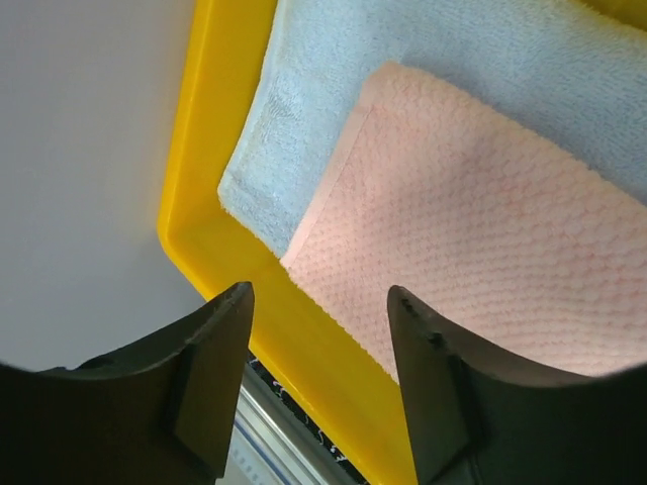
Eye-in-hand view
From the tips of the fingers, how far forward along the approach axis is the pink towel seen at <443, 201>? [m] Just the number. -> 0.041
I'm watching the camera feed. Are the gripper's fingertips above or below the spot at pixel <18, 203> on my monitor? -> below
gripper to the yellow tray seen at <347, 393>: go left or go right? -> right
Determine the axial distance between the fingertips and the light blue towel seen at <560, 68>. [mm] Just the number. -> 45
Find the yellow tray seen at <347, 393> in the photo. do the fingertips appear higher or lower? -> higher
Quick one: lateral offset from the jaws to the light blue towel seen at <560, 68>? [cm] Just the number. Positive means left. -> -7.8
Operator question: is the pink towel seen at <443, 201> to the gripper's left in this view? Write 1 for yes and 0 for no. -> 0
